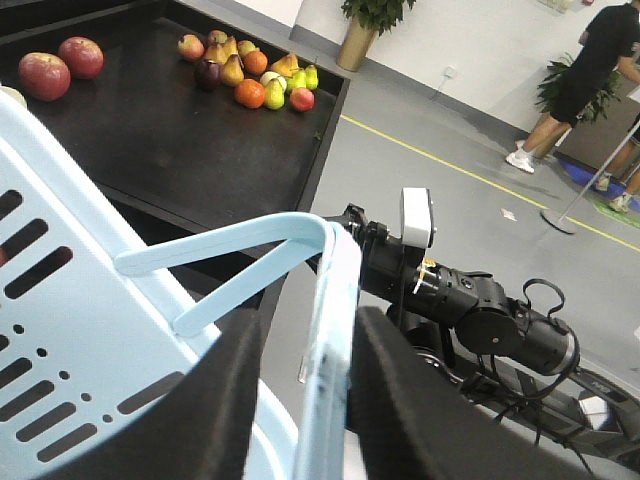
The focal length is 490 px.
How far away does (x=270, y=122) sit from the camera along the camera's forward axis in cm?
141.5

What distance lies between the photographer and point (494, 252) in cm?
336.9

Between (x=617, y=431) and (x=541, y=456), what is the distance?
599mm

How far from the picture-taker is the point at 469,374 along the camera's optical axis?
53.8cm

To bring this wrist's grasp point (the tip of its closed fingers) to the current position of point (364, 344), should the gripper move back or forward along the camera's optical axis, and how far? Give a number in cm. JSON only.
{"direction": "back", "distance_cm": 2.0}

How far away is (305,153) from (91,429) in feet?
3.63

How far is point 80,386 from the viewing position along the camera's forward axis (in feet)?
0.83

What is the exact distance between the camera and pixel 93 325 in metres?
0.24

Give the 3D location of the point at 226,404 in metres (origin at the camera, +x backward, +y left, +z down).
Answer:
(-0.077, 0.013, 0.029)

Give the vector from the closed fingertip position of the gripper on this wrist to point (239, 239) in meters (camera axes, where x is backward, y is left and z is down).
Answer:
(-0.091, 0.030, -0.021)

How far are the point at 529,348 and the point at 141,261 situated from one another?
0.43 meters

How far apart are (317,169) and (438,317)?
649 mm

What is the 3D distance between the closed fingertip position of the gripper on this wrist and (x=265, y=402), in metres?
0.15

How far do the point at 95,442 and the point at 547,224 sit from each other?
445.6cm

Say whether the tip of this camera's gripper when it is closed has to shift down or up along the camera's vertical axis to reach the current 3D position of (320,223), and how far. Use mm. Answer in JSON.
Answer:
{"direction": "up", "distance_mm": 28}

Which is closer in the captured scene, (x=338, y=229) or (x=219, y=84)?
(x=338, y=229)

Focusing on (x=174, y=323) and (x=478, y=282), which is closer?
(x=174, y=323)

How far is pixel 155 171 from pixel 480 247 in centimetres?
280.6

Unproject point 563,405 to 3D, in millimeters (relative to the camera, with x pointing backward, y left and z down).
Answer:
(-563, -286, 212)

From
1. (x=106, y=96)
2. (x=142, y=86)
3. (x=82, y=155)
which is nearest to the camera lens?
(x=82, y=155)

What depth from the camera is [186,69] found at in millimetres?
1511

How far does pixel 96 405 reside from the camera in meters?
0.26

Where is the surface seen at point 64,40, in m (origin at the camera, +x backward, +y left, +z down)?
(-1.271, 0.623, -0.451)

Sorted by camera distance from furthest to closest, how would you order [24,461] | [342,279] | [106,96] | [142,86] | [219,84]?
[219,84] > [142,86] > [106,96] > [24,461] > [342,279]

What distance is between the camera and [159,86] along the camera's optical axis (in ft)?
4.35

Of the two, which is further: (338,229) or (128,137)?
(128,137)

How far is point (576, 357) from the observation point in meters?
0.52
